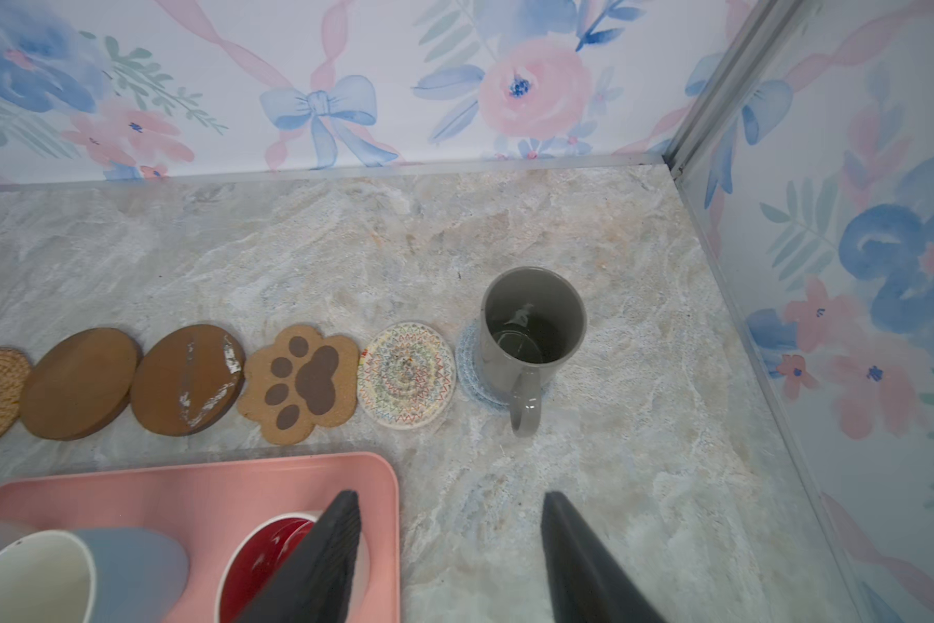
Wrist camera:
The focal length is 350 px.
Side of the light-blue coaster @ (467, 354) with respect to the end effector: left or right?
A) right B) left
A
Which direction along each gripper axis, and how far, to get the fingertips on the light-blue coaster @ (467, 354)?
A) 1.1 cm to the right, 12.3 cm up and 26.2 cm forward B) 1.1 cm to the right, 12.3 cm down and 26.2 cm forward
B
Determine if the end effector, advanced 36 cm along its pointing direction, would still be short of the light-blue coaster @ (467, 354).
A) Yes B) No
B
